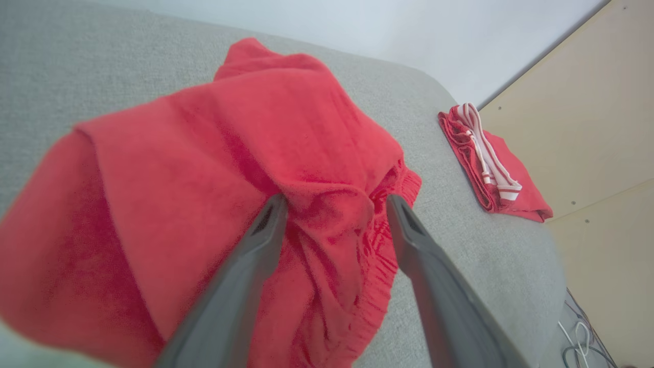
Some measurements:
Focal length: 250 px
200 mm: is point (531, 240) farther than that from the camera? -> yes
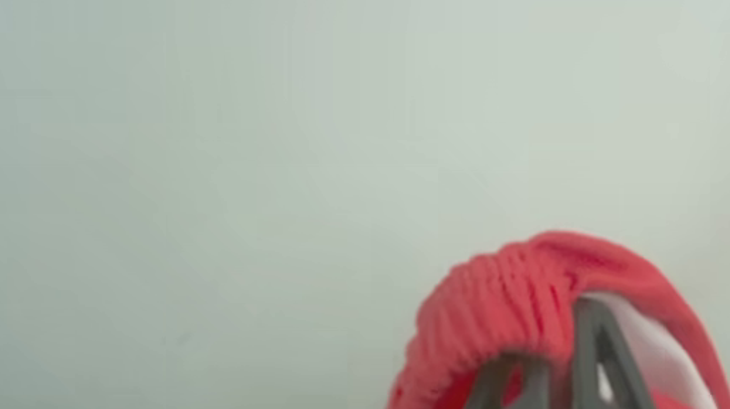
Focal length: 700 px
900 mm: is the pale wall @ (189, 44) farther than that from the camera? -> no
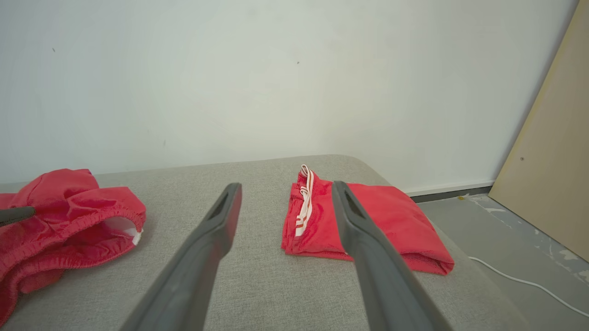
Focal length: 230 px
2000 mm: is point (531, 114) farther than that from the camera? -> no
